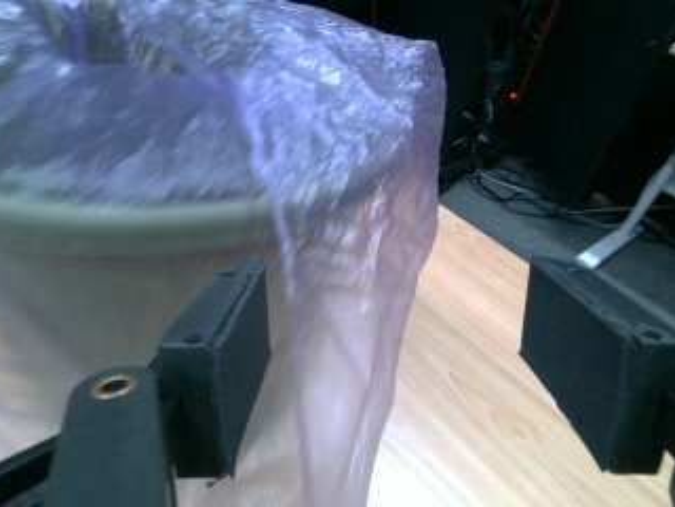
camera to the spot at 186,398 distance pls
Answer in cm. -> About 6.8 centimetres
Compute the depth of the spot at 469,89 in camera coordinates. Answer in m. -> About 1.633 metres
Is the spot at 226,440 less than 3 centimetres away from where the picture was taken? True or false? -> False
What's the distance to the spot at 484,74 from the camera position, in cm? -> About 174.0 centimetres
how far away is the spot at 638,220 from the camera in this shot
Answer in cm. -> About 169.6 centimetres
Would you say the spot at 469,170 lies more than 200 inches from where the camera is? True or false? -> False
